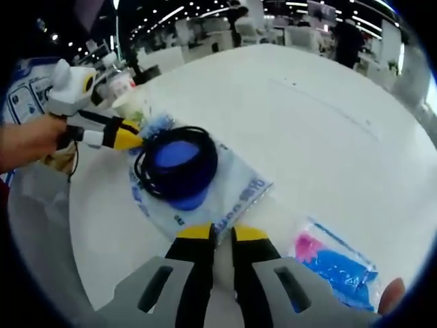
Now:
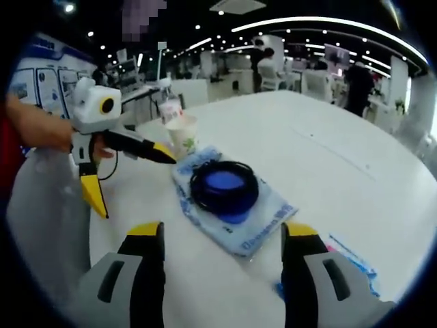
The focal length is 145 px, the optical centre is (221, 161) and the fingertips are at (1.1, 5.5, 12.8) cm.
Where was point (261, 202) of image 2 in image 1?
[223, 177]
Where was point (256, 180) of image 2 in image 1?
[214, 147]
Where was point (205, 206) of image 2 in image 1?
[154, 192]
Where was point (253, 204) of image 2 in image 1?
[211, 180]
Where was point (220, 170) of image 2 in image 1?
[172, 141]
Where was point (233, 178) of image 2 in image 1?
[186, 148]
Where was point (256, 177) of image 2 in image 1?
[214, 142]
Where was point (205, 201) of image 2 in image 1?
[153, 186]
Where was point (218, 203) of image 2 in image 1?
[167, 185]
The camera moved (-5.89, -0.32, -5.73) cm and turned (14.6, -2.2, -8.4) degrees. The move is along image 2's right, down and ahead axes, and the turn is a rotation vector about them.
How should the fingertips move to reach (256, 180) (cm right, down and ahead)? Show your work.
Same point in image 1: (214, 147)
Lens distortion: small
With the camera's turn undone = (214, 147) rotated by (-14.6, 2.2, 8.4) degrees = (219, 184)
Shift in x = 219 - 256 = -37 px
Pixels from centre = 219 - 221 = -2 px
Depth = (focal length × move right - pixels from centre × move ahead) / shift = (145 × (-5.89) - (-2) × (-5.73)) / (-37) = (-854.05 - 11.46) / (-37) = -865.51 / (-37) = 23.4 cm
Right of the camera ≈ 5.8 cm
Down from the camera ≈ 3.2 cm
Offset = (right, down, depth) - fingertips = (5.8, 3.2, 23.4) - (1.1, 5.5, 12.8) = (4.7, -2.3, 10.6) cm
Would closing now pinch that exact spot? no
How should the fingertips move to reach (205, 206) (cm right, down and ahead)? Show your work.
Same point in image 1: (154, 192)
Lens distortion: too large to triangulate
Depth by eye ≈ 20.2 cm
Right of the camera ≈ -2.3 cm
Down from the camera ≈ 6.6 cm
Offset = (right, down, depth) - fingertips = (-2.3, 6.6, 20.2) - (1.1, 5.5, 12.8) = (-3.4, 1.1, 7.4) cm
Would closing now pinch that exact spot? no
